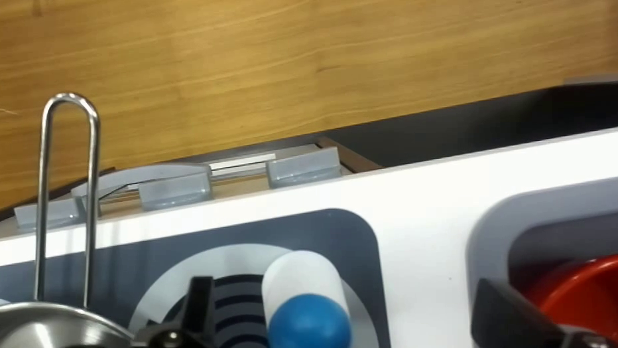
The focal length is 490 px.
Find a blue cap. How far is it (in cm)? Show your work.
Pixel: (310, 335)
Opposite edges: (268, 335), (351, 335)
Span in the image = 351 - 268 = 83 px
Physical span ≈ 2.7 cm
Distance from the camera = focal length · physical span / span in the image = 490 · 2.7 / 83 = 15.9 cm
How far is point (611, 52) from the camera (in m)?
0.63
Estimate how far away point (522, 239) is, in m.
0.20
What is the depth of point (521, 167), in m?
0.19
